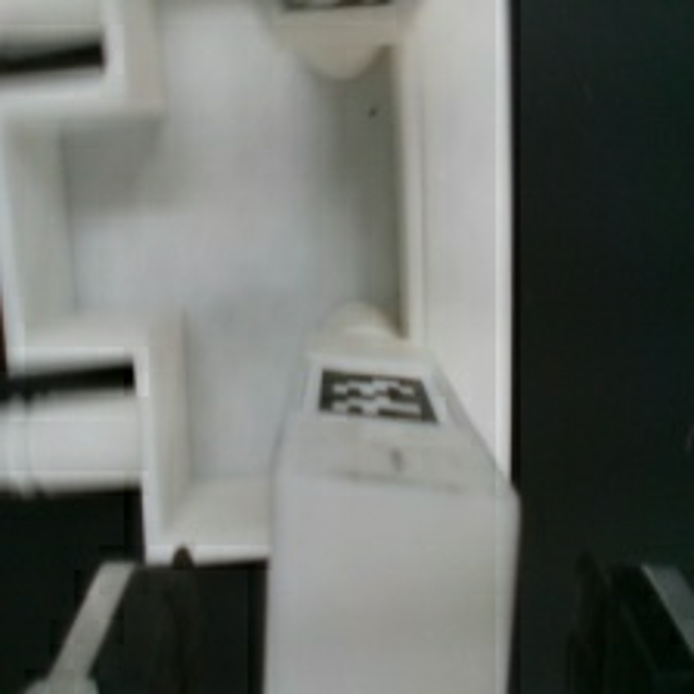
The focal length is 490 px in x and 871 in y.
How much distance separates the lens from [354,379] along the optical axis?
0.096 metres

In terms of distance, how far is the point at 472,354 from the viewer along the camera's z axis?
0.119 metres

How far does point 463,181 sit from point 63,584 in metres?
0.139

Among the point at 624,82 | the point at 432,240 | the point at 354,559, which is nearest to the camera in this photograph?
the point at 354,559

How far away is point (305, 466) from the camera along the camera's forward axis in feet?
0.211

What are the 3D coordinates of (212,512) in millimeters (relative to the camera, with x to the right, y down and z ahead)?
(-40, 28, 141)

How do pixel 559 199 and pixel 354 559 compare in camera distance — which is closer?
pixel 354 559

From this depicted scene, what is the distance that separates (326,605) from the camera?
0.202 ft

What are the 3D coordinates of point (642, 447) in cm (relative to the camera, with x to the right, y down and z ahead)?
(8.9, 1.8, 15.0)

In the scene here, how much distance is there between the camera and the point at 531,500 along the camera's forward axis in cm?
15.1

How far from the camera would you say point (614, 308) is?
0.478 feet

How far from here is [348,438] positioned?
0.073 m

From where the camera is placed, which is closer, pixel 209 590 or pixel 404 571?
pixel 404 571

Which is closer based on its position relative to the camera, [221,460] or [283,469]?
[283,469]

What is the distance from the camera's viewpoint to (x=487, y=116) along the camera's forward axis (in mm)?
113

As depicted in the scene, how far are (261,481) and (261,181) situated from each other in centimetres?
5.1

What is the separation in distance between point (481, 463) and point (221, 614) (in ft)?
0.371

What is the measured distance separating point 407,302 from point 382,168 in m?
0.030

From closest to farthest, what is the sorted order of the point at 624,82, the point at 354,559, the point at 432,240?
the point at 354,559, the point at 432,240, the point at 624,82

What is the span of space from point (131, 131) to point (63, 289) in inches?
1.24

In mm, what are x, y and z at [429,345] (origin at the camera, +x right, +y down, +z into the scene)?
(19, 1, 119)

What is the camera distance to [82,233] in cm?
14.3
